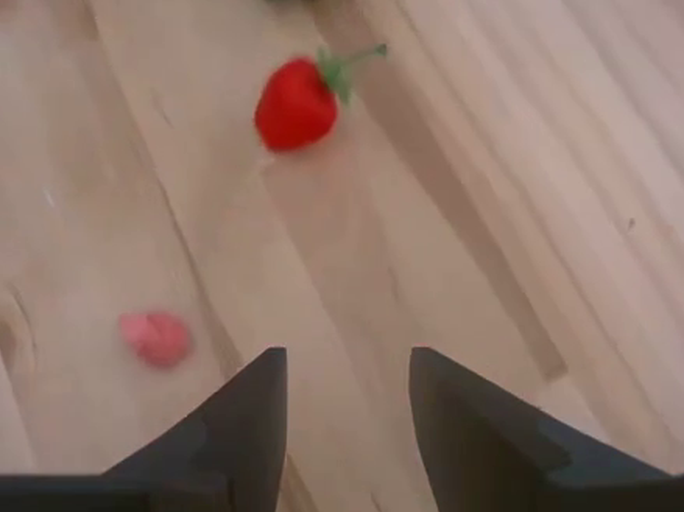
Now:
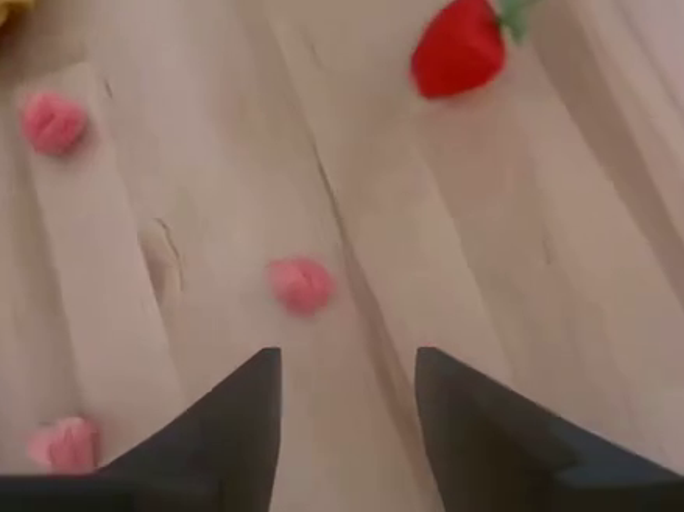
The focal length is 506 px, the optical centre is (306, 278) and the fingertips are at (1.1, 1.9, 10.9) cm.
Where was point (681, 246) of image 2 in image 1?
[510, 274]
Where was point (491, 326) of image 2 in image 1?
[348, 361]
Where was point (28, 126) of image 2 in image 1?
out of view
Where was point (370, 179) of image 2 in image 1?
[222, 230]
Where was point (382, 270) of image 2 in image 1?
[239, 316]
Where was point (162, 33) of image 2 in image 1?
[10, 98]
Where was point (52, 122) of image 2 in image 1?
out of view
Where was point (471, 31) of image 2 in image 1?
[303, 92]
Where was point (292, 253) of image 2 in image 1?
[146, 307]
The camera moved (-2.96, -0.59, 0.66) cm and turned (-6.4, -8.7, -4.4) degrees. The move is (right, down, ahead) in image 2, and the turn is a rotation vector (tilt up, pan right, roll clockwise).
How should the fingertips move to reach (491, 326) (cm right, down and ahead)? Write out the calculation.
Same point in image 1: (348, 361)
Lens distortion: small
Corrected for the turn = (348, 361) rotated by (6.4, 8.7, 4.4) degrees = (421, 311)
Disparity in x = 421 - 491 = -70 px
Pixels from centre = 421 - 306 = 115 px
Depth = (focal length * move right - pixels from centre * move ahead) / disparity = (506 * (-2.96) - 115 * 0.66) / (-70) = (-1497.76 - 75.9) / (-70) = -1573.66 / (-70) = 22.5 cm
Right of the camera = (x - centre x) * depth / focal length = (491 - 306) * 22.5 / 506 = 8.2 cm
Down from the camera = (y - centre y) * depth / focal length = (326 - 278) * 22.5 / 506 = 2.1 cm
Offset = (right, down, depth) - fingertips = (8.2, 2.1, 22.5) - (1.1, 1.9, 10.9) = (7.1, 0.2, 11.6) cm
Would closing now pinch that exact spot? no
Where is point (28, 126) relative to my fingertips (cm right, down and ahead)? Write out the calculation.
Same point in image 1: out of view, so can't triangulate
Estimated depth ~ 23.2 cm
Right of the camera ~ -12.9 cm
Down from the camera ~ -7.0 cm
Offset = (right, down, depth) - fingertips = (-12.9, -7.0, 23.2) - (1.1, 1.9, 10.9) = (-14.0, -8.9, 12.3) cm
Would closing now pinch that exact spot? no
